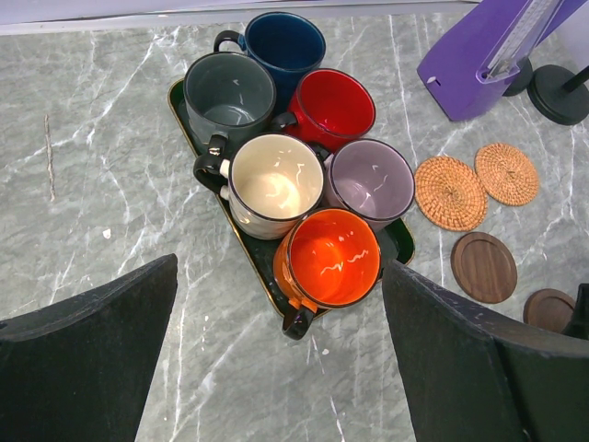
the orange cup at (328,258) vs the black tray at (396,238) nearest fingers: the orange cup
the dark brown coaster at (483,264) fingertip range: 38.2 centimetres
